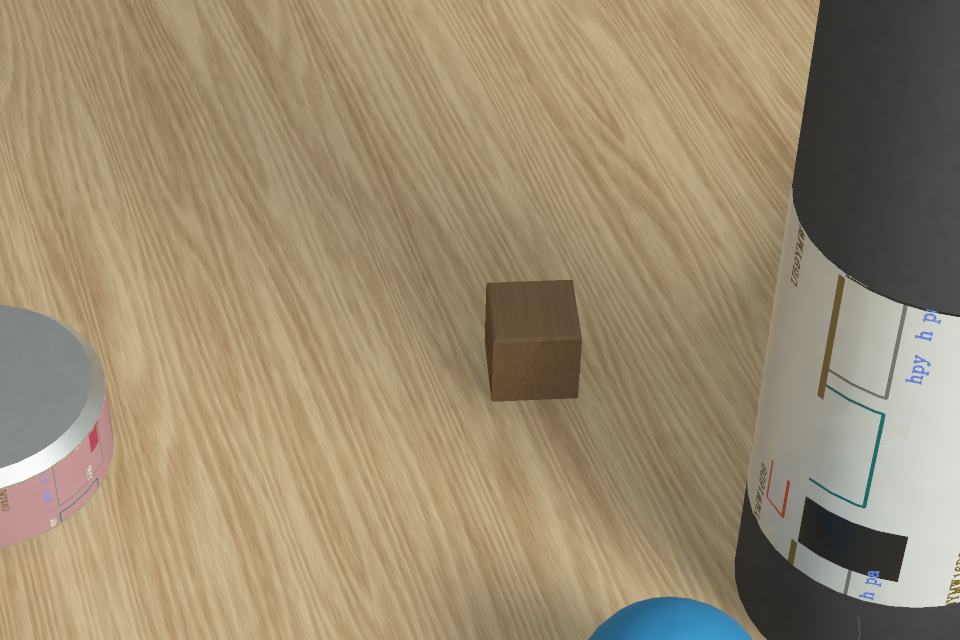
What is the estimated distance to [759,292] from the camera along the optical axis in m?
0.781

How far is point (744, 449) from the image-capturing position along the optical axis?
0.725 metres

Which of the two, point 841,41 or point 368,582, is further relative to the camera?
point 368,582

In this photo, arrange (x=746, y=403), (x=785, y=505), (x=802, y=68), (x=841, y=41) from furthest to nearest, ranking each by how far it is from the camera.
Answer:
(x=802, y=68)
(x=746, y=403)
(x=785, y=505)
(x=841, y=41)

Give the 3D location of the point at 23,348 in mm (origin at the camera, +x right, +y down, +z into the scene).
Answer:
(-148, 9, 703)

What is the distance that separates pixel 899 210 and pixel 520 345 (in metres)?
0.211

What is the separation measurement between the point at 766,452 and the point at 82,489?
21.9 cm

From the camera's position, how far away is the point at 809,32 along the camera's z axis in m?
0.898

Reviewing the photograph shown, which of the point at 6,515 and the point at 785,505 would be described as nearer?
the point at 785,505

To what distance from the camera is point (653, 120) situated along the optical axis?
0.853 metres

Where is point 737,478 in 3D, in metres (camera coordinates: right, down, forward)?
(0.085, 0.052, 0.715)

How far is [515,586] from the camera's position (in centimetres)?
68.0

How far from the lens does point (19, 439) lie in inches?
26.52

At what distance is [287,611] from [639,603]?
0.120 m

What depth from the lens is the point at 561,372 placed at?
73.0 cm

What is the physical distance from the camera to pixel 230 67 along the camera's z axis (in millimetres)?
873

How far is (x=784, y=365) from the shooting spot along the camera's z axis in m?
0.602

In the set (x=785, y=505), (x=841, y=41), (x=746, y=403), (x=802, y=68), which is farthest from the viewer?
(x=802, y=68)

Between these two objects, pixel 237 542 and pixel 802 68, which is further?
pixel 802 68

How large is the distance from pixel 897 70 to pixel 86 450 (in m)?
0.300

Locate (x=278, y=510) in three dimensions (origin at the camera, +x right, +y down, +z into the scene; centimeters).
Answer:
(-6.5, 6.2, 70.1)

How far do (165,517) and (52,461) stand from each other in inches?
1.78

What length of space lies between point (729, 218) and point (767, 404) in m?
0.199
